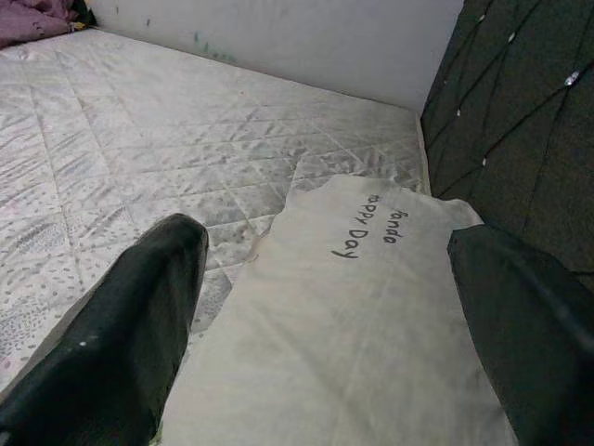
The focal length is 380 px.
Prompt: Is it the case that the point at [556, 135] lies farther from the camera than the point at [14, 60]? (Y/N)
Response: N

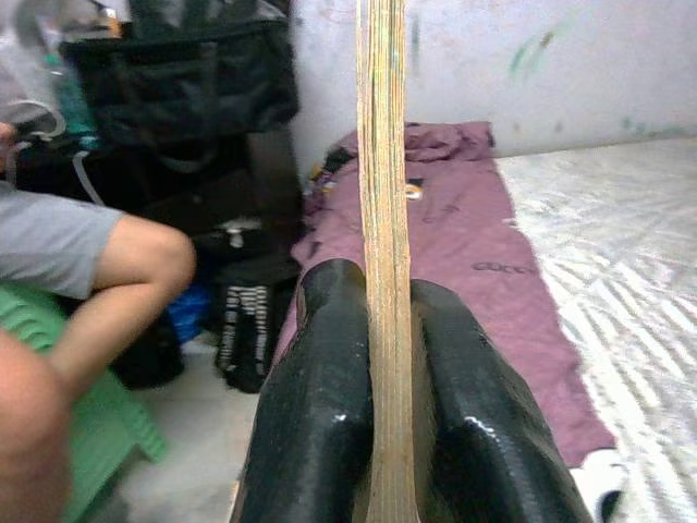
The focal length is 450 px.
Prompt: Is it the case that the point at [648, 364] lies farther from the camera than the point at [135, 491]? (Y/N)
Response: N

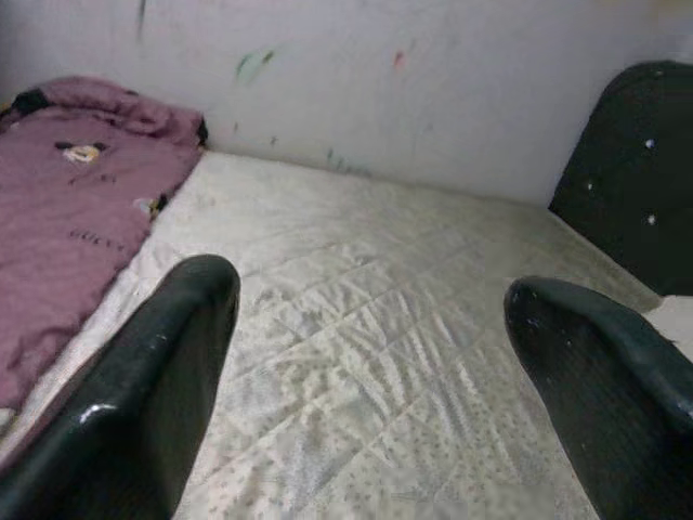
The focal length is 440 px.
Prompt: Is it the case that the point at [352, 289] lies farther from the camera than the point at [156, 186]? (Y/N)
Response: N

